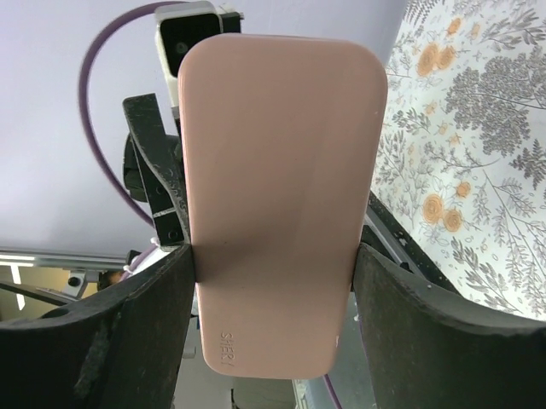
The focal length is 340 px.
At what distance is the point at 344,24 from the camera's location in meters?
0.630

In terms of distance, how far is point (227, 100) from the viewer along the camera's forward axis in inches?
4.39

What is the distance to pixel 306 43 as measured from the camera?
4.09 inches

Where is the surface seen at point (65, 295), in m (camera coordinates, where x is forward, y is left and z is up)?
(0.751, 0.479, -0.198)

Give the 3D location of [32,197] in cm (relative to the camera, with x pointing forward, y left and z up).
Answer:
(72.1, 53.1, 2.4)

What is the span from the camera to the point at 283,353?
0.162 metres

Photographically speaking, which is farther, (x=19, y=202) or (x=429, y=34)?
(x=19, y=202)

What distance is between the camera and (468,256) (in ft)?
1.224

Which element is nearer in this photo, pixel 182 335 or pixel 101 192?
pixel 182 335

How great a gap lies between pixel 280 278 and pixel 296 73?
0.081 metres

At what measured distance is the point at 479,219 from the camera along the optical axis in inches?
14.36

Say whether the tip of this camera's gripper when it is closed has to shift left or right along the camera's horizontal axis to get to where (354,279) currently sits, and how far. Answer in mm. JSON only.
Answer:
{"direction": "right", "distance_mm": 36}

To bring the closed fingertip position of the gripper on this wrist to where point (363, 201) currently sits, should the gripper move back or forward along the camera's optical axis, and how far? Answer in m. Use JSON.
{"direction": "back", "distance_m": 0.024}

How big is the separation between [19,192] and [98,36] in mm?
397

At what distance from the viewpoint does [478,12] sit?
0.396 m

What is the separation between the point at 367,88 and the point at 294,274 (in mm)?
78

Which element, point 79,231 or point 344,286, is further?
point 79,231

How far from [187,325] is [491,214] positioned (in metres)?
0.344

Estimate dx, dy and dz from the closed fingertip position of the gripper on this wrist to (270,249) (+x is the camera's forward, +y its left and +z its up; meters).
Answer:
(-0.013, 0.001, 0.003)

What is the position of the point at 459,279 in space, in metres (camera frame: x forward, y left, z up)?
(0.384, -0.212, -0.083)

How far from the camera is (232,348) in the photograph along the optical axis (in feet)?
0.533

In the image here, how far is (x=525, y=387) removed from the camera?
0.165 ft

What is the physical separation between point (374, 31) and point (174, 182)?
62.0cm

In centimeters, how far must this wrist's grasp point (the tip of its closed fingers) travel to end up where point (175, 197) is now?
6.2

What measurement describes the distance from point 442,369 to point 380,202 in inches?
21.21

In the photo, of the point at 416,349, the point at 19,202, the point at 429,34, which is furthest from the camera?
the point at 19,202

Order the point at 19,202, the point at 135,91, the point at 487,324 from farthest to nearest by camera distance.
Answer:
the point at 19,202 > the point at 135,91 > the point at 487,324
